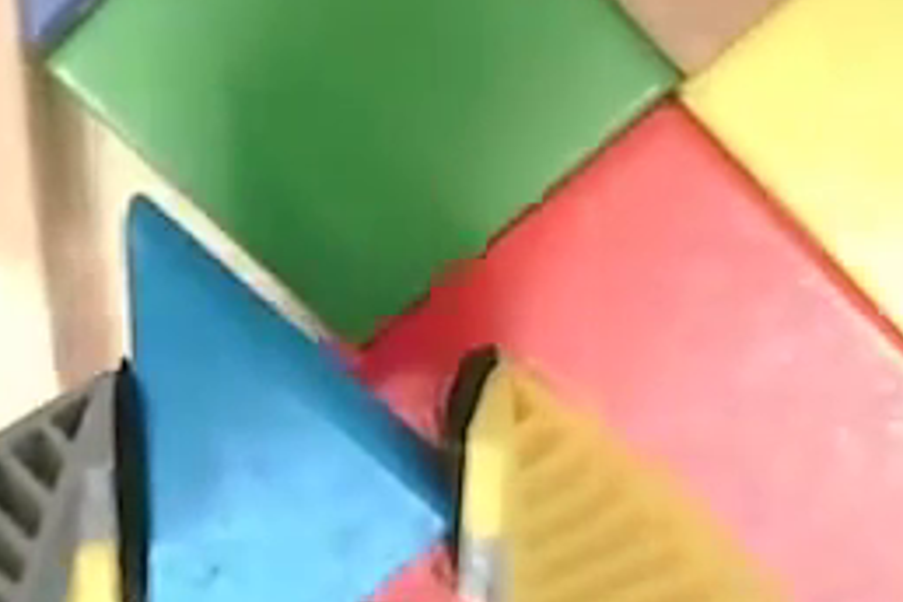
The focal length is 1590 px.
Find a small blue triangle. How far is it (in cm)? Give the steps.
Position in the image: (225, 551)
Opposite edges: (138, 486), (449, 476)
Apparent size = √((449 - 138)² + (486 - 476)²) = 311 px
Actual size ≈ 2.4 cm
Distance from the camera = focal length × actual size / apparent size = 1590 × 2.4 / 311 = 12.3 cm
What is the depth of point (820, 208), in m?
0.130
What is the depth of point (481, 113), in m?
0.129
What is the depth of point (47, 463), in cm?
11.5
